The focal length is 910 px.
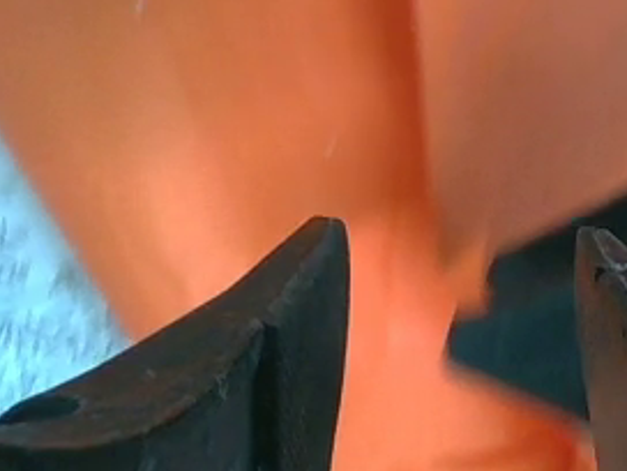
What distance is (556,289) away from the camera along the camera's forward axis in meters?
0.19

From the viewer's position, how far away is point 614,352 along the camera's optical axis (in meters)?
0.11

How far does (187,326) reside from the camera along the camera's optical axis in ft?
0.35

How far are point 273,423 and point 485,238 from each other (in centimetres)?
17.5

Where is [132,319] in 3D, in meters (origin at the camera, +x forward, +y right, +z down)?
(0.247, -0.046, 0.021)

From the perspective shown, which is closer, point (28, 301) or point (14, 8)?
point (14, 8)

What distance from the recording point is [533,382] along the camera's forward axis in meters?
0.20

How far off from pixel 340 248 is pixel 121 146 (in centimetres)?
9.7

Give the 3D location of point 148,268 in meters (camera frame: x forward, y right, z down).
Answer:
(0.241, -0.041, 0.008)

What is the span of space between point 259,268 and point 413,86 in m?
0.14

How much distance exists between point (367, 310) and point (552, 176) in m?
0.07

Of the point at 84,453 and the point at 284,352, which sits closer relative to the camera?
the point at 84,453

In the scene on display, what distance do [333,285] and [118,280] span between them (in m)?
0.11

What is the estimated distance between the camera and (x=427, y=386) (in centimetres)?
26.7

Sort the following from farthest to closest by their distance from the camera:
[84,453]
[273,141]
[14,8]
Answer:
[273,141], [14,8], [84,453]

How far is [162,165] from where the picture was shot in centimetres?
23.5

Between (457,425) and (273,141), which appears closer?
(273,141)

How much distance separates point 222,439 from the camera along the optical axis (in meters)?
0.09

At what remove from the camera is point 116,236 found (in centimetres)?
23.9

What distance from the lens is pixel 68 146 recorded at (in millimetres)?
232

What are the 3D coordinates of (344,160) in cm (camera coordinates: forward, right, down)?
(25.1, 0.9, -2.1)

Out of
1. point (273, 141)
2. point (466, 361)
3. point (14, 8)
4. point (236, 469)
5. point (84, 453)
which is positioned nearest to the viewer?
point (84, 453)
